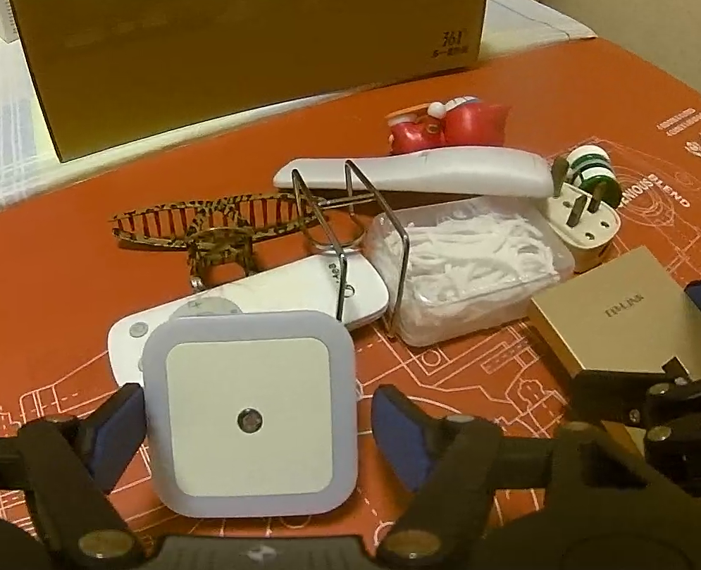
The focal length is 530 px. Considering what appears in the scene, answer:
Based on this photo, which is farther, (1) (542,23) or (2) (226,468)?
(1) (542,23)

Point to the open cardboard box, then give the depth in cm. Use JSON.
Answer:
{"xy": [253, 29], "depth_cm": 29.1}

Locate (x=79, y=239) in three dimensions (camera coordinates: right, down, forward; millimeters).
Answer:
(-141, -23, 248)

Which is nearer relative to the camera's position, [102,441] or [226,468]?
[102,441]

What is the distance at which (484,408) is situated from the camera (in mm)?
202

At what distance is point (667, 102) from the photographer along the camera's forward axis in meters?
0.410

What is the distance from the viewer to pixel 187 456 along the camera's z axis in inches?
5.75

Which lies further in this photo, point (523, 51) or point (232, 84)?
point (523, 51)

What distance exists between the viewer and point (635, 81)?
0.432m

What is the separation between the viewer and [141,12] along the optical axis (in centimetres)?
24.7

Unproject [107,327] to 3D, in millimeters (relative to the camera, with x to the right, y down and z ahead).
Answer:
(-106, 19, 213)

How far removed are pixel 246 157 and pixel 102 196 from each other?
0.289 ft

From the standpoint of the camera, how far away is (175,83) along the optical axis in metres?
0.291

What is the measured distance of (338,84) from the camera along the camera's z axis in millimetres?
355

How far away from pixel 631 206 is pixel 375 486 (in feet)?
0.790

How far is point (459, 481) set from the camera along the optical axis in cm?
8.1

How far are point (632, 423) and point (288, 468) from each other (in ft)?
0.376

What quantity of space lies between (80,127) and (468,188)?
22.7 cm
